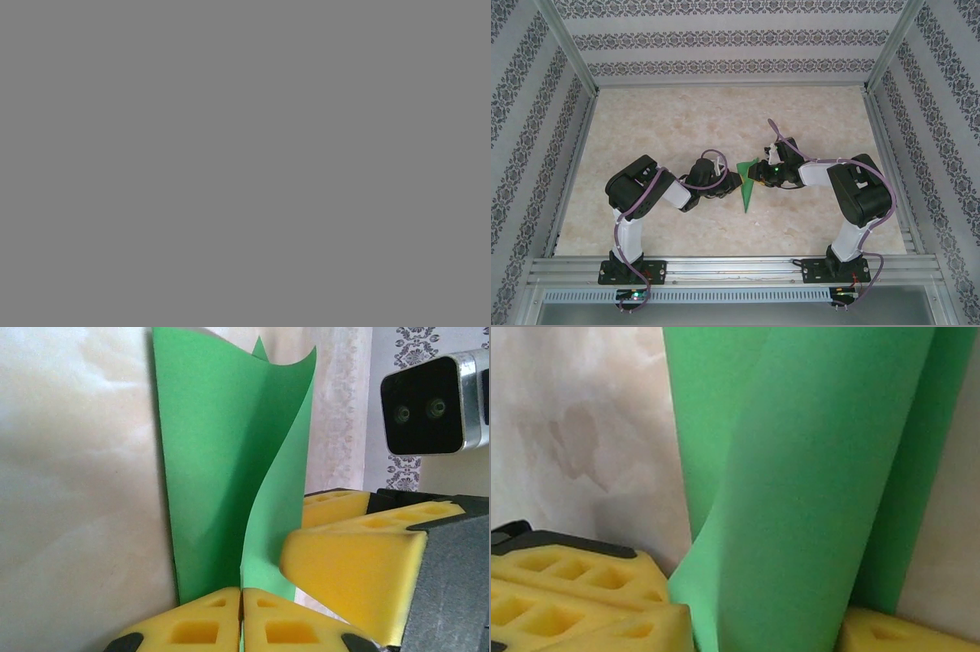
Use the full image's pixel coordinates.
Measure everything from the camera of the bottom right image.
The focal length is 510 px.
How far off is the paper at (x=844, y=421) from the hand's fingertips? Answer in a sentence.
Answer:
The paper at (x=844, y=421) is located 0.047 m from the end effector's fingertips.
